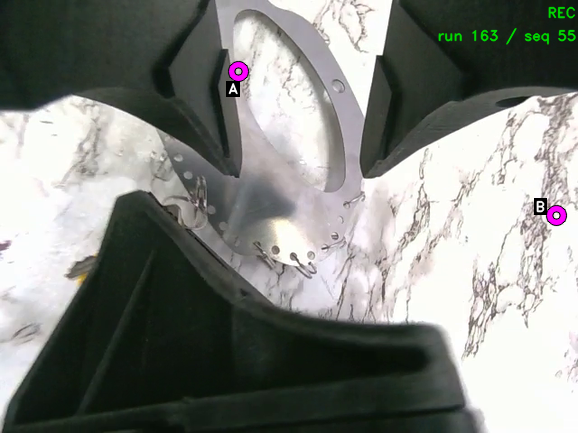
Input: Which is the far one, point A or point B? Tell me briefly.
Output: Probably point B.
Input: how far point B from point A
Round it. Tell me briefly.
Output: Estimated: 10 inches.
